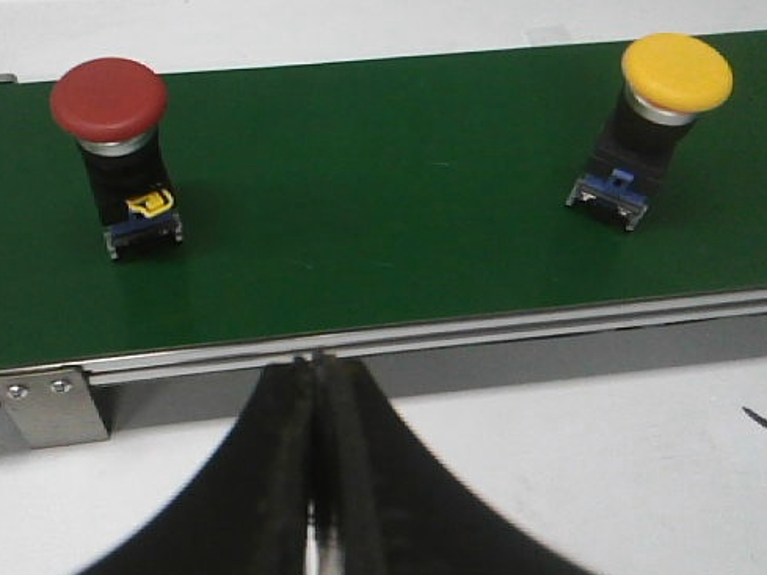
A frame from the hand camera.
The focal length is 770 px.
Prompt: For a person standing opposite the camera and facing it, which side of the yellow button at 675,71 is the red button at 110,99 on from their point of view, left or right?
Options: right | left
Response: right

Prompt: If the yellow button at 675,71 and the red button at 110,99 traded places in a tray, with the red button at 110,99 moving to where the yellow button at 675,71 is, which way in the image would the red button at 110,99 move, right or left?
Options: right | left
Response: right

